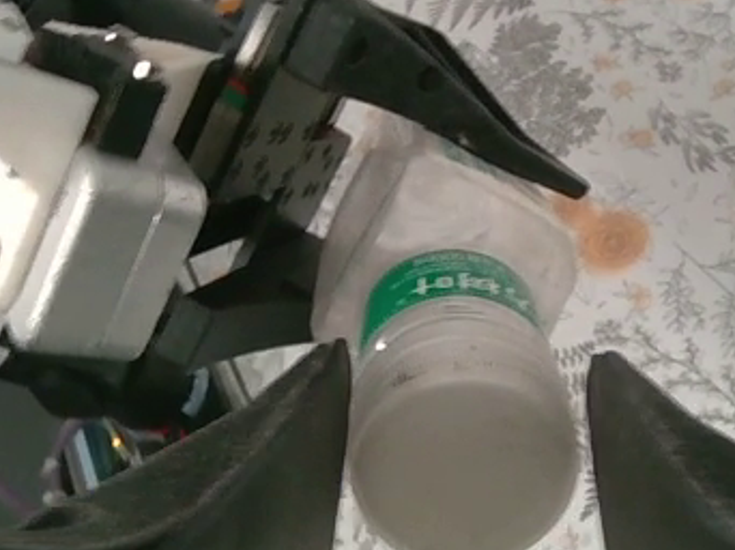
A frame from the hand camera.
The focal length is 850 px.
the bottle at column 445, row 258 L-R distance from jaws (cm; use signs: + is right) = -0.5
the bottle at column 445, row 258 depth along approach from the gripper tips (cm) = 3.5
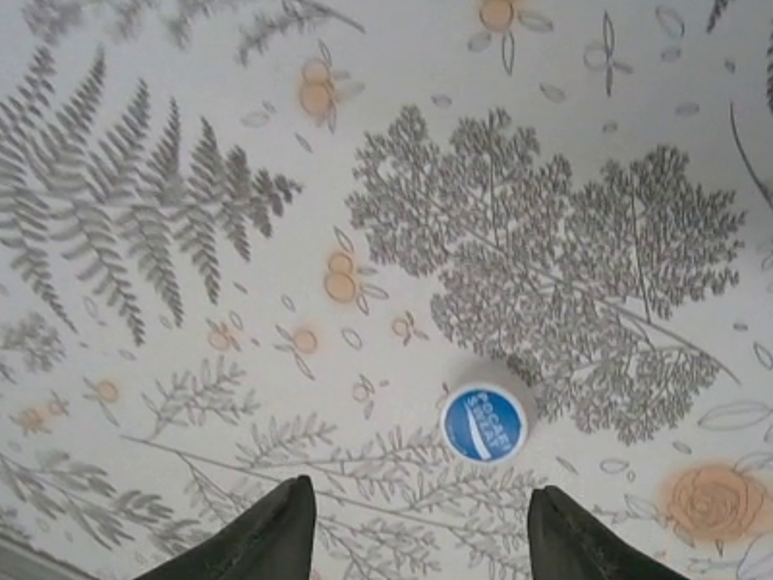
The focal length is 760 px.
the blue label at column 484, row 428 L-R distance from jaws (cm; positive means right) = 2.0
the blue label at column 484, row 428 depth along approach from the gripper tips (cm) = 6.7
